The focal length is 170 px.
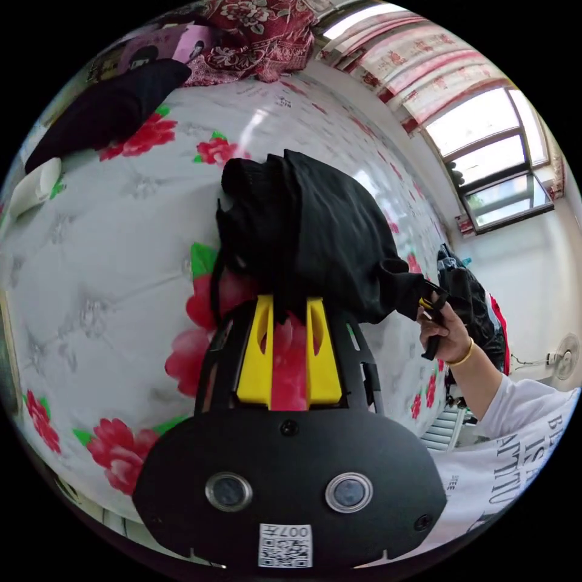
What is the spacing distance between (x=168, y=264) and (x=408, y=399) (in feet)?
1.72

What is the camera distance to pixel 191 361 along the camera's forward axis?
0.411 ft

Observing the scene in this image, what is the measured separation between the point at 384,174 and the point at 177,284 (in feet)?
2.70

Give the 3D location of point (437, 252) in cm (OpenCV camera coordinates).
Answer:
(88.2, -26.2, 79.1)

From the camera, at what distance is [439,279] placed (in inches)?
25.08

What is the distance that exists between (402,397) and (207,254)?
45.0 centimetres

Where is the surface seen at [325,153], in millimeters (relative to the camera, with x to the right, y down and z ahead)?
(79, -336, 317)

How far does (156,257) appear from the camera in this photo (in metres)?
0.12

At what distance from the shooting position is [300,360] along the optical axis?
0.18 m

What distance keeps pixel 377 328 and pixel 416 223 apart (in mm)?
692

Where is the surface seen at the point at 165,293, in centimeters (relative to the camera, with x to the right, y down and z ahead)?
(-10.9, -0.2, 12.3)

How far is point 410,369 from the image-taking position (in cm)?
33.0

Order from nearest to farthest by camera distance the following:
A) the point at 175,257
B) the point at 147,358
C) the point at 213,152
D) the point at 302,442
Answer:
the point at 302,442 → the point at 147,358 → the point at 175,257 → the point at 213,152

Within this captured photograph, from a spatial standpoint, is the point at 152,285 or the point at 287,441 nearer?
the point at 287,441

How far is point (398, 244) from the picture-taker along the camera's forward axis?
0.41 m

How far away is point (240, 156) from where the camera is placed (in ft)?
0.62

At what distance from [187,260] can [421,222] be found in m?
1.05

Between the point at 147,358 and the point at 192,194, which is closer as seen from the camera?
the point at 147,358

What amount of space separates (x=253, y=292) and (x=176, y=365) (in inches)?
3.91

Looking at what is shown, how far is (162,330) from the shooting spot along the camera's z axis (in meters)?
0.12

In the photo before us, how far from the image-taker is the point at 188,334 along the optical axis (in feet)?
0.42

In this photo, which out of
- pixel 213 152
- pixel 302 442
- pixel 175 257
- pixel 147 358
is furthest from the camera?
pixel 213 152

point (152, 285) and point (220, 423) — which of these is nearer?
point (220, 423)
